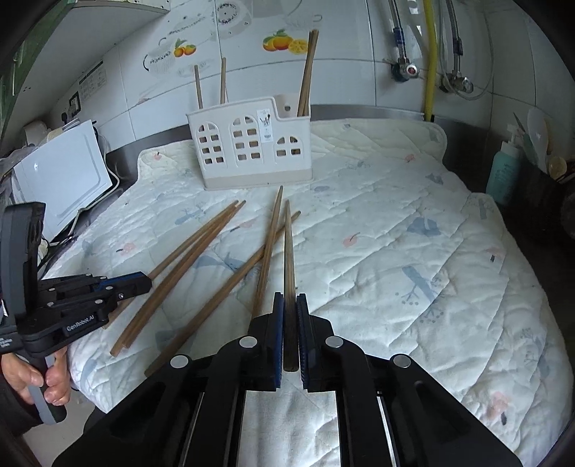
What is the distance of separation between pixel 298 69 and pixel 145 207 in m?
0.415

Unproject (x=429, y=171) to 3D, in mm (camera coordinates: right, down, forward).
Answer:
(281, -143, 352)

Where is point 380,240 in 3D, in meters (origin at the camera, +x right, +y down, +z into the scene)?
(0.098, -0.004, 0.216)

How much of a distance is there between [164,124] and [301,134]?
422 millimetres

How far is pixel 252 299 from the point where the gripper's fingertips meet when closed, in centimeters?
5.7

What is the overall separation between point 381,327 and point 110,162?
33.35 inches

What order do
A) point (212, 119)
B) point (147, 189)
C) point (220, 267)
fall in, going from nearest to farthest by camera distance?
1. point (220, 267)
2. point (212, 119)
3. point (147, 189)

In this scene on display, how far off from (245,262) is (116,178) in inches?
26.19

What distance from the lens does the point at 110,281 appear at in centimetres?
15.9

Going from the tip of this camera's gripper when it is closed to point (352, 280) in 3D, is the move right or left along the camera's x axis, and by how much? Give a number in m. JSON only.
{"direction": "right", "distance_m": 0.055}

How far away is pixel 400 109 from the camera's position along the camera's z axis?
0.365 m

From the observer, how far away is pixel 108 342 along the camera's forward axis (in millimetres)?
143

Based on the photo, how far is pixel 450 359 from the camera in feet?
0.356

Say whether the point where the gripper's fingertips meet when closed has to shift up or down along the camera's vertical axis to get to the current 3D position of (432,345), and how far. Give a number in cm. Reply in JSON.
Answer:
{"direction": "down", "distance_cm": 3.6}

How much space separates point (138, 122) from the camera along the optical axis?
1.512 ft

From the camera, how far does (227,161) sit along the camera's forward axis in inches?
12.90

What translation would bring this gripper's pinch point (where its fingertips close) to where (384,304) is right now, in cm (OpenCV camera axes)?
(7.6, 1.0, 2.9)

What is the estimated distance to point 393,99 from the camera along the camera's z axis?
36.0cm

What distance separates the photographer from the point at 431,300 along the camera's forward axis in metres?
0.151

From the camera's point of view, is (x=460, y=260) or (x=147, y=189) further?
(x=147, y=189)

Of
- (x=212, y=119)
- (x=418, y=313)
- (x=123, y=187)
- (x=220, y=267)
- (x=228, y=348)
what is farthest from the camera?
(x=123, y=187)

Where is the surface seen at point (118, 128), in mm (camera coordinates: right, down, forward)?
(-531, -367, 470)

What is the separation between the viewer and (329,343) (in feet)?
0.240

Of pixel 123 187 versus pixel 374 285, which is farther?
pixel 123 187

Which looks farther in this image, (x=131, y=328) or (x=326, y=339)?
(x=131, y=328)

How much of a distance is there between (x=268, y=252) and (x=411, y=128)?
40.4cm

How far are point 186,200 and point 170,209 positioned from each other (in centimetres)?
3.4
